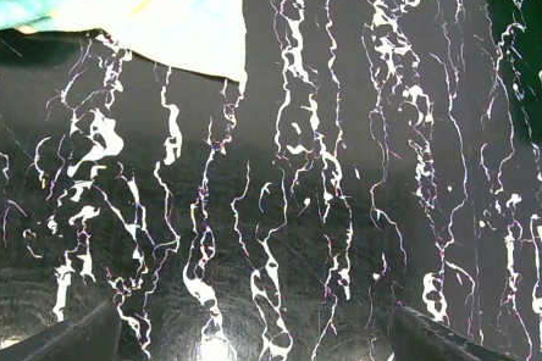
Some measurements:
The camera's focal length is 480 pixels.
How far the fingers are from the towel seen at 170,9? Approx. 13 in
